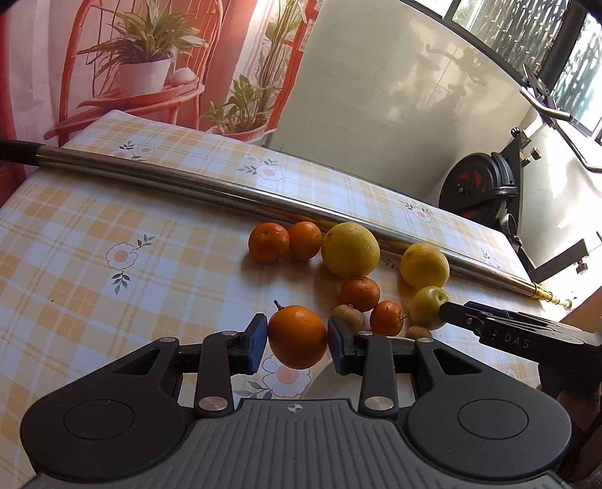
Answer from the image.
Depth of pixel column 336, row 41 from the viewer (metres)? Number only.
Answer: 0.967
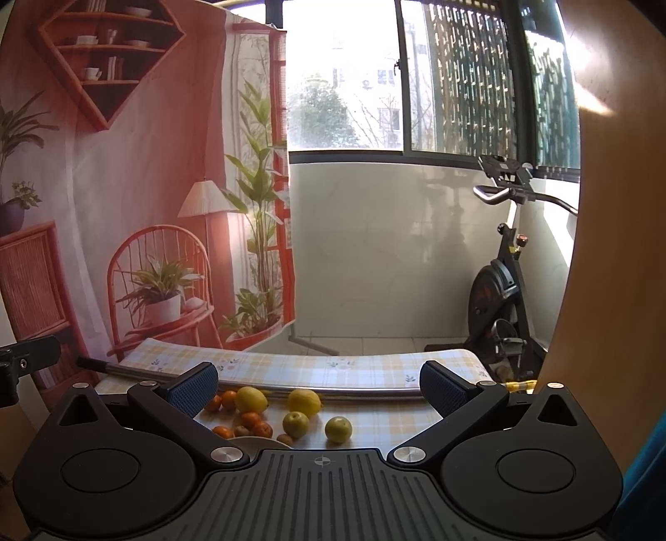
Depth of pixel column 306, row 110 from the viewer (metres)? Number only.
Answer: 1.484
